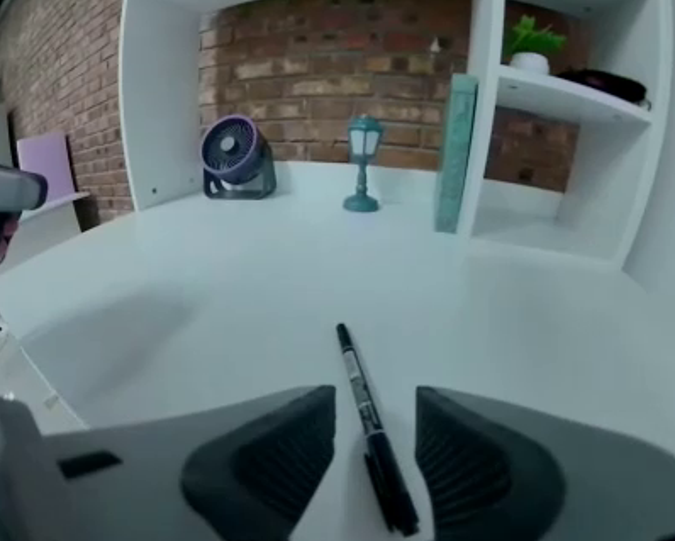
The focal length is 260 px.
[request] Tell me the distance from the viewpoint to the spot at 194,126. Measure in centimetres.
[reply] Around 62.3cm.
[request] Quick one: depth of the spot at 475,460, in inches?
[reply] Around 2.5in.
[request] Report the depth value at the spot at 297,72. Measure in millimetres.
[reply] Around 567mm.
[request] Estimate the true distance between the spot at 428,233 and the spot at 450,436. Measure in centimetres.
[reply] Around 36.3cm.
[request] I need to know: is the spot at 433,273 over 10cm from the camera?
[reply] Yes.
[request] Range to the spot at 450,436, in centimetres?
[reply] Around 7.9cm.
